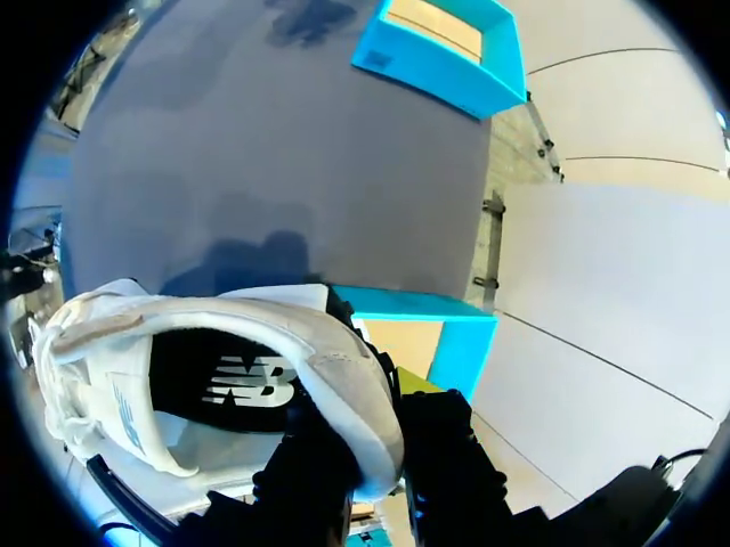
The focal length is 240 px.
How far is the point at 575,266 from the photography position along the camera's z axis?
0.919 m

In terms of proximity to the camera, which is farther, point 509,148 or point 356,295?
point 509,148

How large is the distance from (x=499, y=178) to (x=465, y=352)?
1.484 metres

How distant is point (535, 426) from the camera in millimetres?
1033

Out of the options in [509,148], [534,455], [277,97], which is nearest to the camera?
[277,97]

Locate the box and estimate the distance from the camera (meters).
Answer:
(434, 311), 0.330 meters

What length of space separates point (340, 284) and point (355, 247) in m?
0.066

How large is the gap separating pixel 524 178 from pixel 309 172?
183.7 centimetres

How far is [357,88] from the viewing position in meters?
0.321

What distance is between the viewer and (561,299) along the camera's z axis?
3.290ft

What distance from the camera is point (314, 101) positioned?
1.001 ft

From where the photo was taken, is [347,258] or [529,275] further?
[529,275]

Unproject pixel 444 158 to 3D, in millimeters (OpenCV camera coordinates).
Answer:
(122, -235, 412)

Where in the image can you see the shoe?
(218, 377)

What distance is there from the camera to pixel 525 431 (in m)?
1.093

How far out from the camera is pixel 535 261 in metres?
1.171

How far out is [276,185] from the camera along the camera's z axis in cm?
32.3

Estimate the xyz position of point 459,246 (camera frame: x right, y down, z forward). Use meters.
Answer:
(0.159, -0.069, 0.469)

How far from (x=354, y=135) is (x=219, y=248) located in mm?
285
